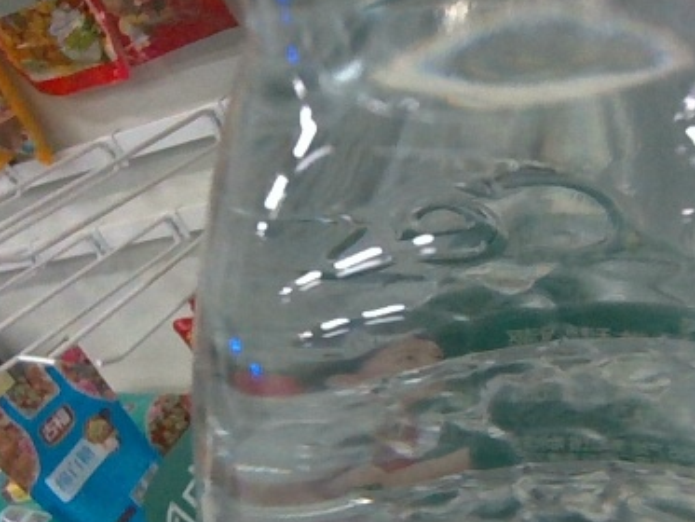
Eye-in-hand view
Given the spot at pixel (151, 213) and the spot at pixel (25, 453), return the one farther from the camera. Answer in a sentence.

The spot at pixel (151, 213) is more distant.

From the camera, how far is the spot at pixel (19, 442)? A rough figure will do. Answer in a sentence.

The spot at pixel (19, 442) sits about 73 centimeters away.

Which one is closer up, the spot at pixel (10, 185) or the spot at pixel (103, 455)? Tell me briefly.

the spot at pixel (103, 455)

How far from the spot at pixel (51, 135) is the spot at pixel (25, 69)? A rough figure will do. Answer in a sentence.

I'd say 9 centimeters.

